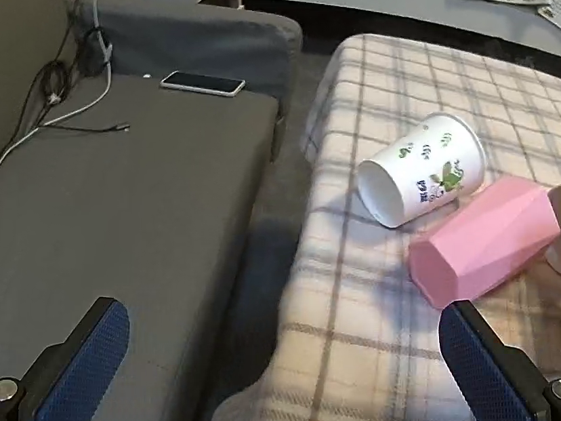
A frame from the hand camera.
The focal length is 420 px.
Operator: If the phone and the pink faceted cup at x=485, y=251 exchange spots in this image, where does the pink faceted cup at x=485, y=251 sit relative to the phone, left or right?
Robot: left
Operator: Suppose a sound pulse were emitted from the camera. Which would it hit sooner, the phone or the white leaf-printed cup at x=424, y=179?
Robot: the white leaf-printed cup
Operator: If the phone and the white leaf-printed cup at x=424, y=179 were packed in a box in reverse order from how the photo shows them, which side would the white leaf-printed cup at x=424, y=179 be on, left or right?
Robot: left
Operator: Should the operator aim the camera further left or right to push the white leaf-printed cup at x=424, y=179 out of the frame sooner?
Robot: left
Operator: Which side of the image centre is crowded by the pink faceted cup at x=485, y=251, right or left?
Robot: right
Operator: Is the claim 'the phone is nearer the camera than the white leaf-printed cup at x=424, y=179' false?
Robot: yes
